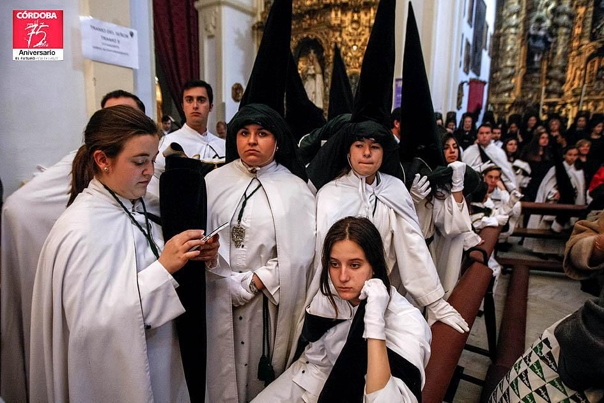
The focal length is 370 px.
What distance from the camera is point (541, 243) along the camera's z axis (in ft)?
19.7

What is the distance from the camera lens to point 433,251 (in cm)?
322

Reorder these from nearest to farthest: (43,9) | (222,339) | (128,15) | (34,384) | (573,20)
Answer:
(34,384) → (222,339) → (43,9) → (128,15) → (573,20)

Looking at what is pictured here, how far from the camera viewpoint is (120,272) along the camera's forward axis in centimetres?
142

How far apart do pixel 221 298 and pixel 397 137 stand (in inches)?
119

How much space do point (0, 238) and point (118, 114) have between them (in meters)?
1.09

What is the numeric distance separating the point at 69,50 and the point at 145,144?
1998mm

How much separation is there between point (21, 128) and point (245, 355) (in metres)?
2.13

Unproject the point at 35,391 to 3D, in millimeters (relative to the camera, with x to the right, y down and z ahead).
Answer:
(-1062, 755, 1488)

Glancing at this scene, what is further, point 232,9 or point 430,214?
point 232,9

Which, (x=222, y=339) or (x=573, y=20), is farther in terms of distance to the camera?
(x=573, y=20)

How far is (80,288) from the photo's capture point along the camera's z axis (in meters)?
1.34

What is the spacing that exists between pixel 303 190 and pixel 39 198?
4.82 feet

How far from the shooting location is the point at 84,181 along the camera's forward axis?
160 centimetres

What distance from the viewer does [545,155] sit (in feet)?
23.1

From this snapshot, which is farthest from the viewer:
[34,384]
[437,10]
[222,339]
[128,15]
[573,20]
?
[573,20]

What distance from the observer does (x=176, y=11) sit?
8.45 metres

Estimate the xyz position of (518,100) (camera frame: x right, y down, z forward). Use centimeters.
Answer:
(951, -443, 1644)

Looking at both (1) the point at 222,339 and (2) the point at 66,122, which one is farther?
(2) the point at 66,122

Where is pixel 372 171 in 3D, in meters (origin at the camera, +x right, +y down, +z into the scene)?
(0.43, -0.18, 2.26)

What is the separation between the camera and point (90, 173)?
1.57m

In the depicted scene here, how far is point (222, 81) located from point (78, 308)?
8140 mm

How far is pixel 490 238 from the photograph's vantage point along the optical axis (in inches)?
138
